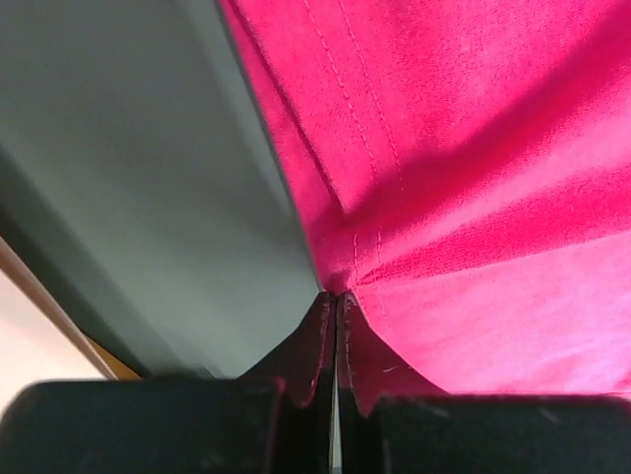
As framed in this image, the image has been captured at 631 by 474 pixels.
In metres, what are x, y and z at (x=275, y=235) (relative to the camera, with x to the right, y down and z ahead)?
(-0.013, -0.001, 0.152)

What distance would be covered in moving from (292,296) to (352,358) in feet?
0.285

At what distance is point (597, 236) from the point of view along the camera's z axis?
0.483 feet

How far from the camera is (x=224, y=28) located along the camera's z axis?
0.106 meters

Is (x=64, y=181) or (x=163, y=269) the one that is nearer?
(x=64, y=181)

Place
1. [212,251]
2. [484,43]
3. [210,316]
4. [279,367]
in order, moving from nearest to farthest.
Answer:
[279,367]
[484,43]
[212,251]
[210,316]

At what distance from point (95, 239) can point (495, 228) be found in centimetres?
13.4

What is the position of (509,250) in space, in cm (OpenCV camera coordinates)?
(6.7, 0.5, 15.1)

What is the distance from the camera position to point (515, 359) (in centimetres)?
20.0

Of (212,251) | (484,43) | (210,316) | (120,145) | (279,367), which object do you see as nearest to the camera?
(279,367)

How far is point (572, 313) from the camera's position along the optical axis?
0.177m

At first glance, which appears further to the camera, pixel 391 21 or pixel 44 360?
pixel 44 360

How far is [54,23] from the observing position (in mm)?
106

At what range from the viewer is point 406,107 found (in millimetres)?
119

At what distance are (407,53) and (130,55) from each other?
0.221 feet

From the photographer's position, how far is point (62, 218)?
0.147m

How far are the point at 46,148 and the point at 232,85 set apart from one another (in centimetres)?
5.8

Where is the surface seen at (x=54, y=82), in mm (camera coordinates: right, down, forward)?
(-66, -39, 116)

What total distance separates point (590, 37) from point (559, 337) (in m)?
0.129

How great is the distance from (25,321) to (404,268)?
0.381ft

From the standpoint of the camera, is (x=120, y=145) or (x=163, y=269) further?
(x=163, y=269)

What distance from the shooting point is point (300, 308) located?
0.589 feet

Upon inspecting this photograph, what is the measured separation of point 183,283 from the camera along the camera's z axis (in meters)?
0.169
